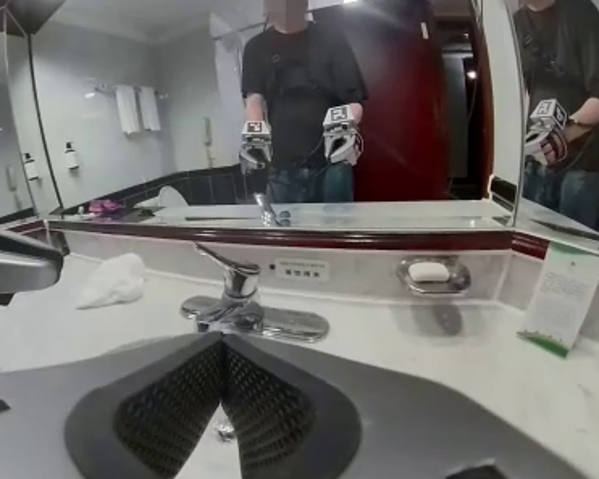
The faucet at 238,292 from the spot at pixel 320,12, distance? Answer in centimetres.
176.1 cm.
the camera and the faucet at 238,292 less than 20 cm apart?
No.
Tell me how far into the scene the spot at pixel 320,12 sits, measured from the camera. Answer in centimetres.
121.1 cm.
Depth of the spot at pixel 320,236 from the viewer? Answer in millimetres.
430 mm.
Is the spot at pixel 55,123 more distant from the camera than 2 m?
No.
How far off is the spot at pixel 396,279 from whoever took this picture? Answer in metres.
0.430 m.
